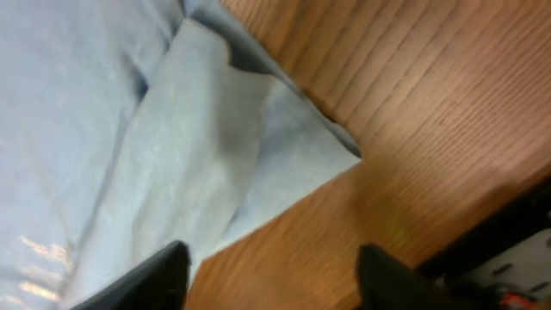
How far away from the viewer does pixel <298, 165> sit? (in cm)

18.2cm

what's the gap in depth from pixel <253, 164> to pixel <207, 219>
(in cm)

3.1cm

is pixel <279, 36> closer than 7.6cm to the camera

no

I'd like to know which is nearer the camera: pixel <487, 141> or pixel <498, 210>.

pixel <487, 141>

